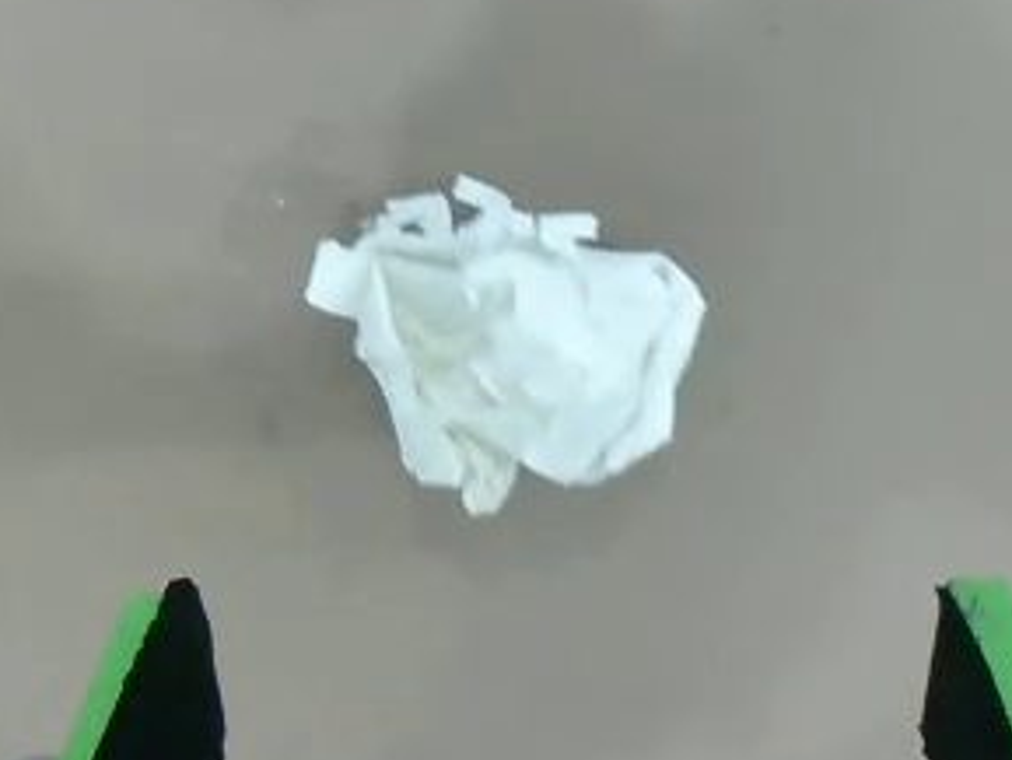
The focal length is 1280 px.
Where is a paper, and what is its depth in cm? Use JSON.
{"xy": [516, 341], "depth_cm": 16.8}
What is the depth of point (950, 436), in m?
0.210
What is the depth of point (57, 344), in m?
0.197
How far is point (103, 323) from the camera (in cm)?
19.6
